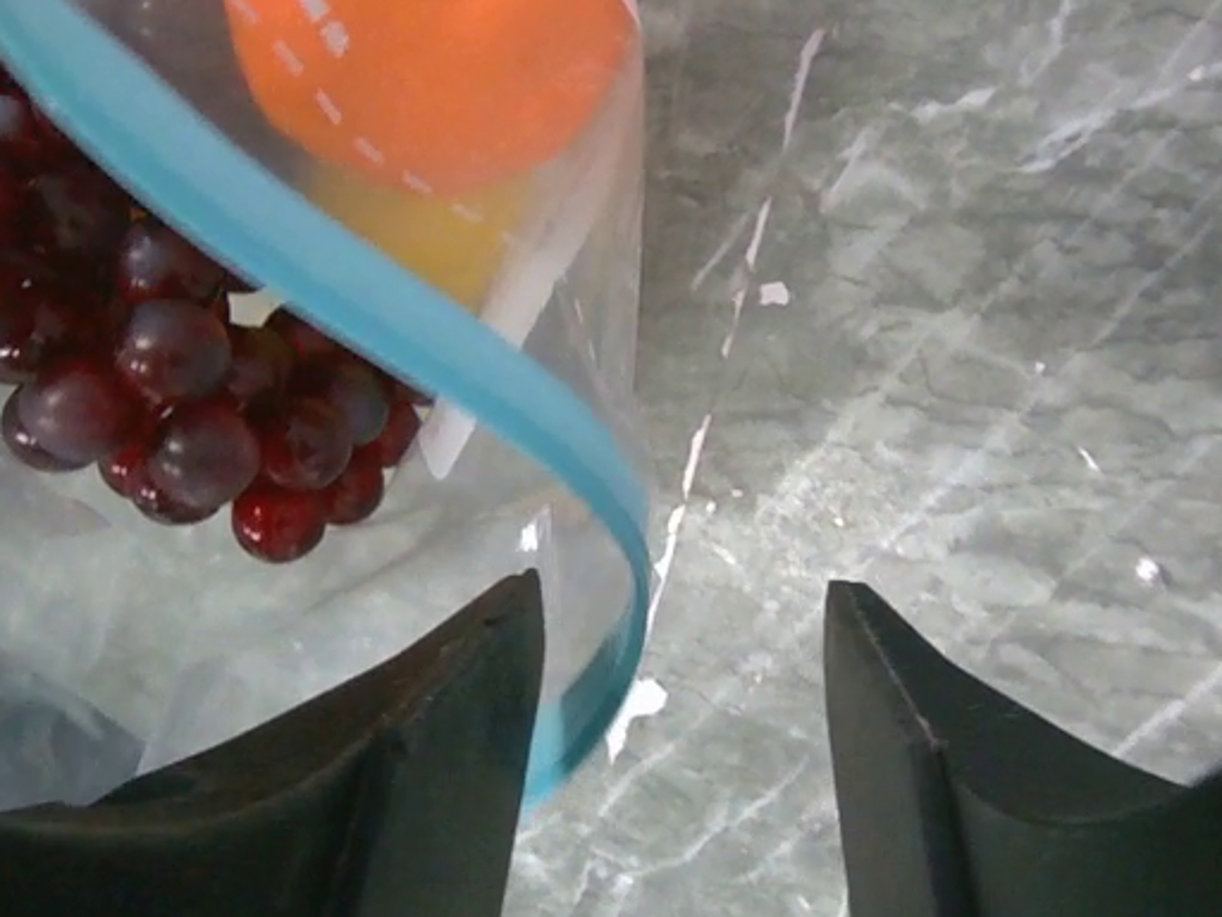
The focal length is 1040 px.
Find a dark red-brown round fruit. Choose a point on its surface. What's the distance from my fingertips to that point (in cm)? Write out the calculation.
Where the fingertips would meet: at (684, 601), depth ≈ 14.9 cm
Dark red-brown round fruit: at (273, 517), depth ≈ 23.3 cm
Ahead = object depth − fingertip depth = 23.3 − 14.9 = 8.4 cm
Right of the fingertips ≈ -9.6 cm
Down from the fingertips ≈ -0.8 cm
Straight-line distance = √(ahead² + right² + down²) = √(8.4² + (-9.6)² + (-0.8)²) = 12.8 cm
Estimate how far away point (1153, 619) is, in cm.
24.5
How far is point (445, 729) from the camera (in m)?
0.098
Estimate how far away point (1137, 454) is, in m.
0.237
